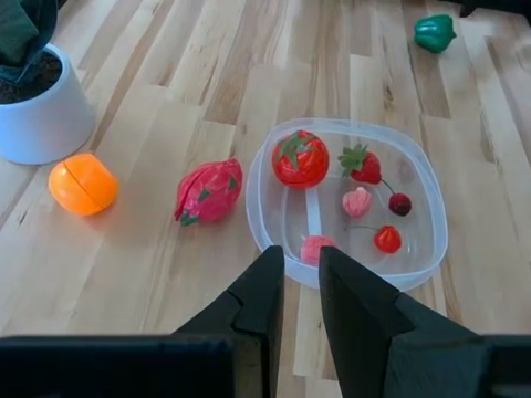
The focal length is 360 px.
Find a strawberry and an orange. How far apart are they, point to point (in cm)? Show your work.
Strawberry: at (363, 166), depth ≈ 36.4 cm
Orange: at (82, 184), depth ≈ 29.9 cm
Offset in the image plane ≈ 25.3 cm
Depth offset = 36.4 − 29.9 = 6.5 cm
Straight-line distance = √(offset in the image plane² + depth offset²) = √(25.3² + 6.5²) = 26.1 cm
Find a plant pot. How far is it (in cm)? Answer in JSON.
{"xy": [20, 107], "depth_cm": 30.5}
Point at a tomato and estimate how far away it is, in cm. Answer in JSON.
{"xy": [299, 157], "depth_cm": 32.9}
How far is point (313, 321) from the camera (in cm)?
30.2
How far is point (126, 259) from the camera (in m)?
0.31
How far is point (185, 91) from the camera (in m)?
0.44
